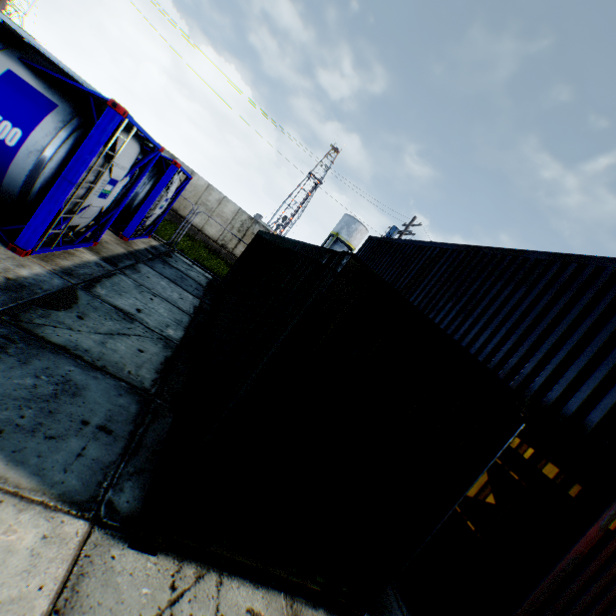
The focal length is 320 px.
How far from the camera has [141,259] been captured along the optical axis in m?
9.71

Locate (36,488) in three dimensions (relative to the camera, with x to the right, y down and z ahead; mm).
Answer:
(-2166, 1438, 2589)

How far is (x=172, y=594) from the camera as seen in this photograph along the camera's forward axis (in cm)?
258

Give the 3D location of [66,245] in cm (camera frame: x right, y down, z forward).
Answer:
(-507, -132, 675)

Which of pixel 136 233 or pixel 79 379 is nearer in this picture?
pixel 79 379

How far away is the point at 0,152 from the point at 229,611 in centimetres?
692

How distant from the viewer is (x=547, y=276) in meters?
6.03

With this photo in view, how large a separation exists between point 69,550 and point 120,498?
0.58 metres

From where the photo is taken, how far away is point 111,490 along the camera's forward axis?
9.76 ft

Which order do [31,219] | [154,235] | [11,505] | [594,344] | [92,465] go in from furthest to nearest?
[154,235]
[31,219]
[594,344]
[92,465]
[11,505]

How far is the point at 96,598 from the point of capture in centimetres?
225

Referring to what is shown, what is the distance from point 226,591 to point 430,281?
8.17m

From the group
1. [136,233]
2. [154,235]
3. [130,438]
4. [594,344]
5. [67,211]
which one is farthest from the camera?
[154,235]

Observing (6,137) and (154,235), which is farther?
(154,235)

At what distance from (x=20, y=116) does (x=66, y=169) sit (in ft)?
3.08

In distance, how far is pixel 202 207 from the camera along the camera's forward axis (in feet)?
69.6

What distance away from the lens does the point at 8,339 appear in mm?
3709

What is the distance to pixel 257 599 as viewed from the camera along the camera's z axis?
300 cm

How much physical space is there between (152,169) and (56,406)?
29.4 feet

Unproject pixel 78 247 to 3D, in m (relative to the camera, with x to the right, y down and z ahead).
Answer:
(-5.21, -1.38, 7.28)

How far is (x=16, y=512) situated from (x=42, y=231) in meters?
4.81

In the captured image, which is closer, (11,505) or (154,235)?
(11,505)

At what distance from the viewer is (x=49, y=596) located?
83.0 inches
